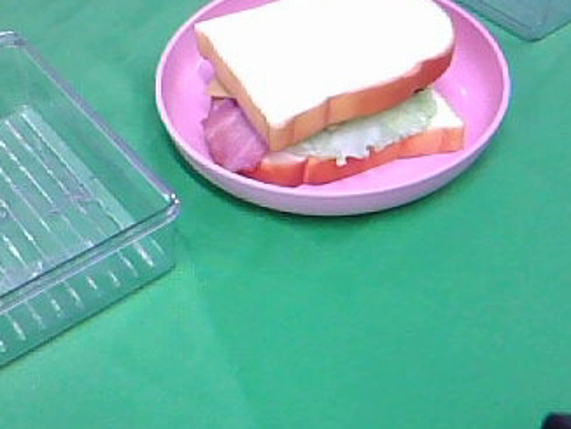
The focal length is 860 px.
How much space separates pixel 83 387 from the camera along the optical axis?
410 mm

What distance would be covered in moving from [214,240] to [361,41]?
0.467 ft

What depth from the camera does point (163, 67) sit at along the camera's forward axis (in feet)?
1.730

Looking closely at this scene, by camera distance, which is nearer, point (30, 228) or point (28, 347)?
point (28, 347)

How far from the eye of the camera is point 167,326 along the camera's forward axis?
1.422 feet

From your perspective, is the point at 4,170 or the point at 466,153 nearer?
the point at 466,153

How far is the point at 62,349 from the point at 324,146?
180 millimetres

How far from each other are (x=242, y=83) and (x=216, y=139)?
39 mm

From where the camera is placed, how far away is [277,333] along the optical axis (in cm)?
43.0

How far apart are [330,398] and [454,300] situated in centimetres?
8.7

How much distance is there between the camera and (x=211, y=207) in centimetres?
48.9

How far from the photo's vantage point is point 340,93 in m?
0.469

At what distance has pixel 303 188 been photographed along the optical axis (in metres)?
0.490

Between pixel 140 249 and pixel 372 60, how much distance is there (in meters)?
0.168

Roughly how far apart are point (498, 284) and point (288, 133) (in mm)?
135

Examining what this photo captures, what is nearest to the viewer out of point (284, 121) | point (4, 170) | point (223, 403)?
point (223, 403)

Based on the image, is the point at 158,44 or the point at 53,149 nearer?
the point at 53,149

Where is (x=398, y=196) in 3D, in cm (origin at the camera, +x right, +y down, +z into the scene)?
(6.0, -0.9, 46.5)

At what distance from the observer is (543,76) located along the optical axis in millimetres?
564

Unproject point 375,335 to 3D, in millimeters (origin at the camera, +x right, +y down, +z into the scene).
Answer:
(45, 60, 428)

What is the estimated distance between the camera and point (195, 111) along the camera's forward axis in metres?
0.533

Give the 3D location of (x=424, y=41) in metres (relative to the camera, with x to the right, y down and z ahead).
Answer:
(0.079, -0.098, 0.497)

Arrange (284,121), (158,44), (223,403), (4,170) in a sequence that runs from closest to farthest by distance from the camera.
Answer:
1. (223,403)
2. (284,121)
3. (4,170)
4. (158,44)
